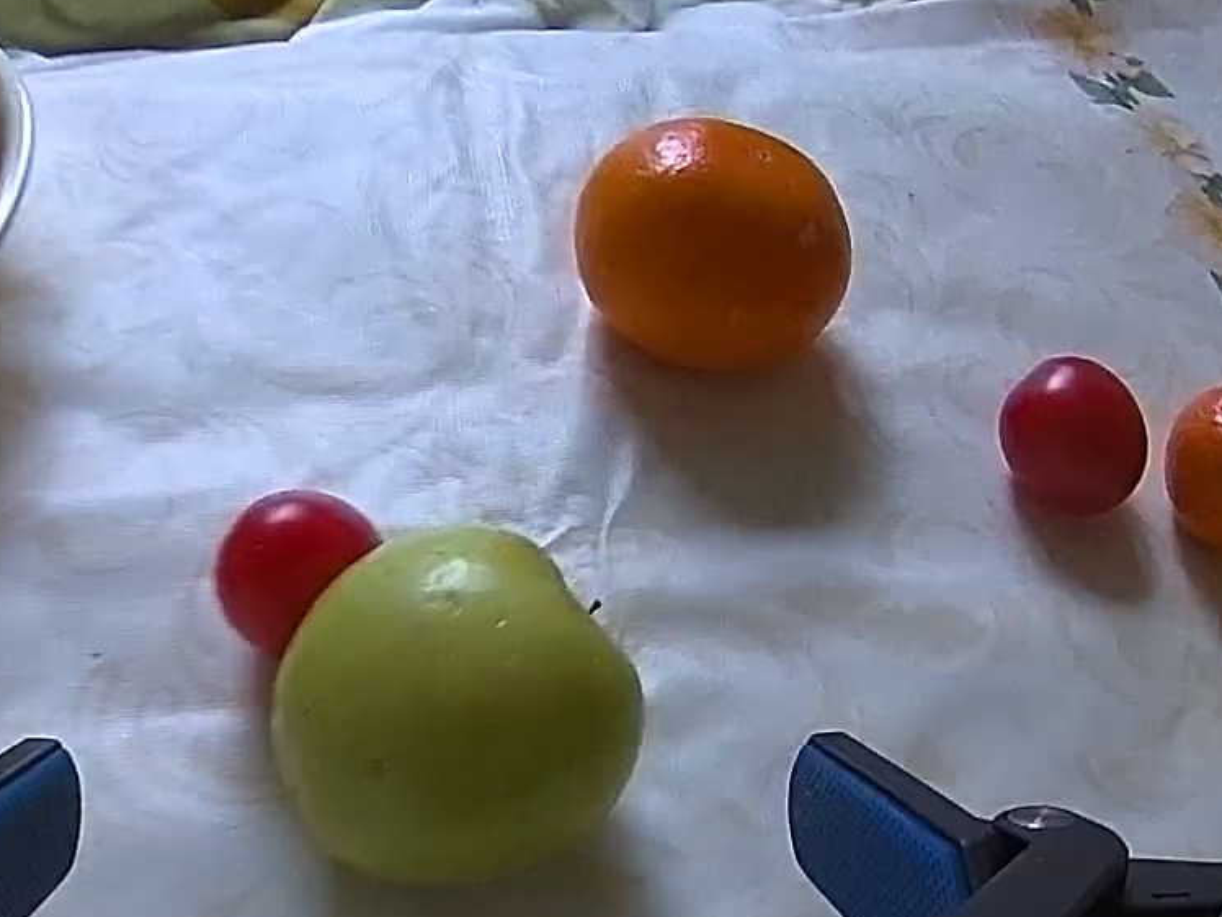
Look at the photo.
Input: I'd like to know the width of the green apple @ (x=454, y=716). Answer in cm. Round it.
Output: 5 cm.
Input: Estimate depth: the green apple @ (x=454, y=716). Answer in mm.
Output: 159 mm.
